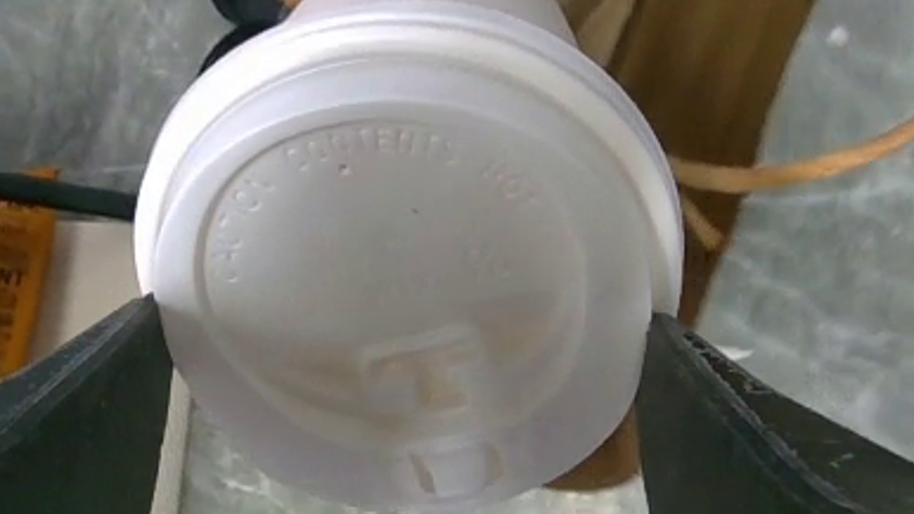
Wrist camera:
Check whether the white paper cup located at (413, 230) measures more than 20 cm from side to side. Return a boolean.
false

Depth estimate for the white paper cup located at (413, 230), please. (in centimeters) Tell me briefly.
The camera is 13.5 cm from the white paper cup located at (413, 230).

